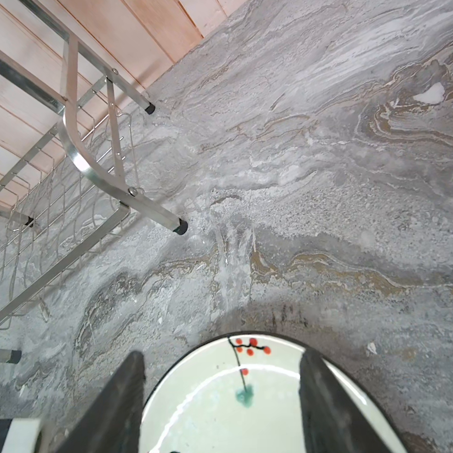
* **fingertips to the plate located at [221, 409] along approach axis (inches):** 2.8
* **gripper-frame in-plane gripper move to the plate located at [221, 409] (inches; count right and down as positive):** (0.1, 5.7)
